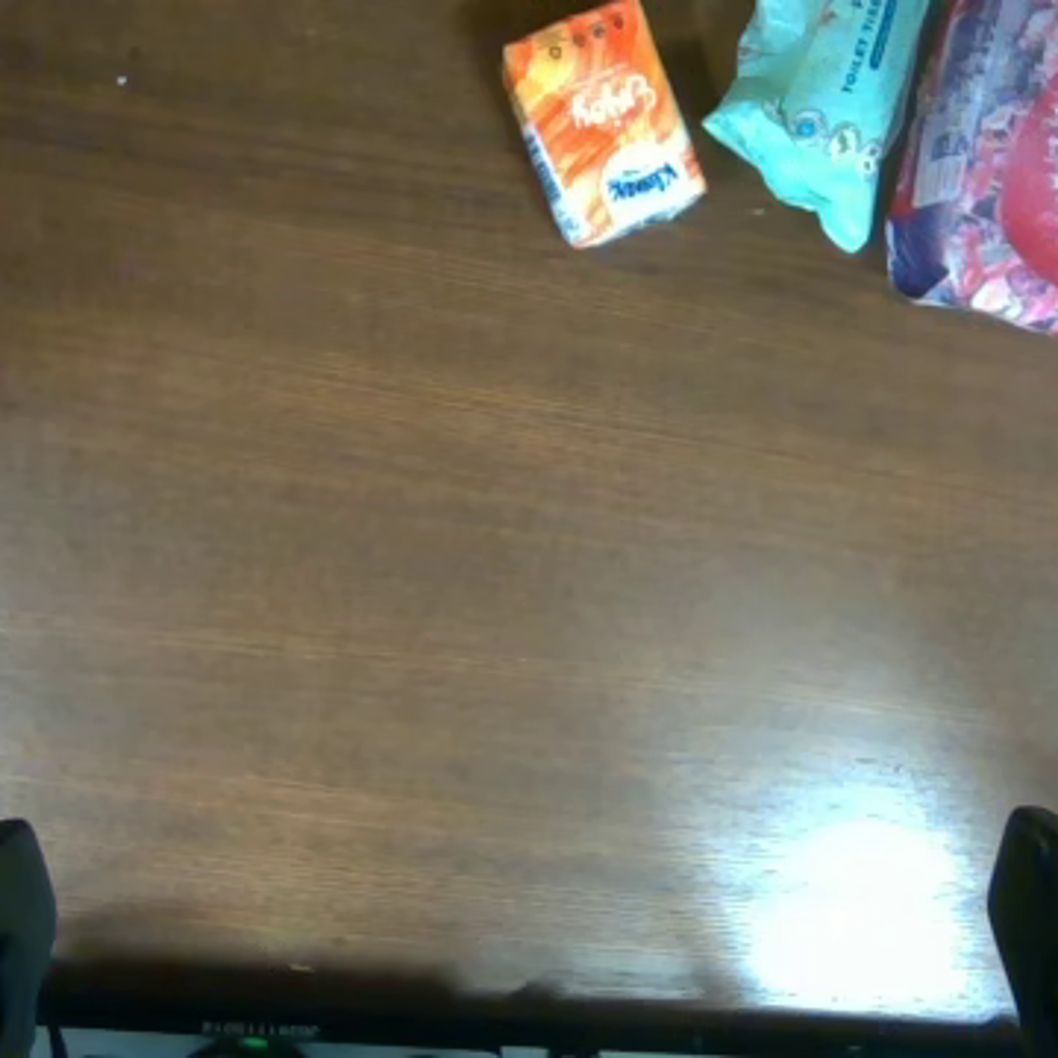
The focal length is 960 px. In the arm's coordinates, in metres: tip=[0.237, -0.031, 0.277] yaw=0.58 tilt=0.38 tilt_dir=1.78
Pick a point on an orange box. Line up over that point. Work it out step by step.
Orange box: pixel (589, 86)
Spot straight below the gripper: (418, 543)
Gap right in the picture ≈ 0.059 m
Gap up in the picture ≈ 0.169 m
Picture right, in the arm's axes = (cos(yaw), sin(yaw)) = (cos(0.58), sin(0.58)) = (0.836, 0.548)
Picture up, in the arm's axes = (-sin(yaw), cos(yaw)) = (-0.548, 0.836)
Move = gap right * picture right + gap up * picture up = 0.059 * (0.836, 0.548) + 0.169 * (-0.548, 0.836) = (-0.043, 0.174) m
Target = tip + move = (0.237, -0.031) + (-0.043, 0.174) = (0.194, 0.143) m
Length of the move = sqrt((-0.043)^2 + 0.174^2) = 0.179 m
Already lined up (within 0.02 m)? 0.179 >= 0.02, so no
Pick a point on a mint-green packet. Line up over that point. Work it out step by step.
Mint-green packet: pixel (809, 113)
Spot straight below the gripper: (418, 543)
Gap right in the picture ≈ 0.136 m
Gap up in the picture ≈ 0.160 m
Picture right, in the arm's axes = (cos(yaw), sin(yaw)) = (cos(0.58), sin(0.58)) = (0.836, 0.548)
Picture up, in the arm's axes = (-sin(yaw), cos(yaw)) = (-0.548, 0.836)
Move = gap right * picture right + gap up * picture up = 0.136 * (0.836, 0.548) + 0.160 * (-0.548, 0.836) = (0.026, 0.208) m
Target = tip + move = (0.237, -0.031) + (0.026, 0.208) = (0.263, 0.177) m
Length of the move = sqrt(0.026^2 + 0.208^2) = 0.210 m
Already lined up (within 0.02 m)? 0.210 >= 0.02, so no
